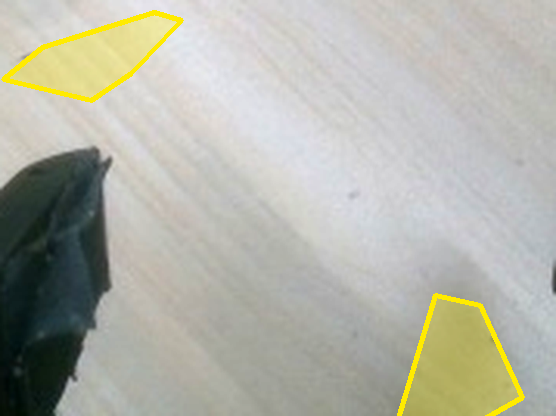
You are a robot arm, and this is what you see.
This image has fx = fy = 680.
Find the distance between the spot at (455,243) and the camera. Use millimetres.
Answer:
about 132 mm
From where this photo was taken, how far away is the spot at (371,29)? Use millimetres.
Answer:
about 141 mm
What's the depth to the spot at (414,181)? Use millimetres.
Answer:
about 135 mm
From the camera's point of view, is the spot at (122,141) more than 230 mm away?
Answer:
no
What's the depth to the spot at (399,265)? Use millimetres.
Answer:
about 131 mm
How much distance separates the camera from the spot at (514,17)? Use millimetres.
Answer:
about 143 mm
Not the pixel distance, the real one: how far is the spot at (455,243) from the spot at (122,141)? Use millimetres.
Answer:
about 68 mm
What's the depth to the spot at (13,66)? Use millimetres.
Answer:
about 137 mm
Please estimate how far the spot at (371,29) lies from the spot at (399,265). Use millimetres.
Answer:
about 50 mm
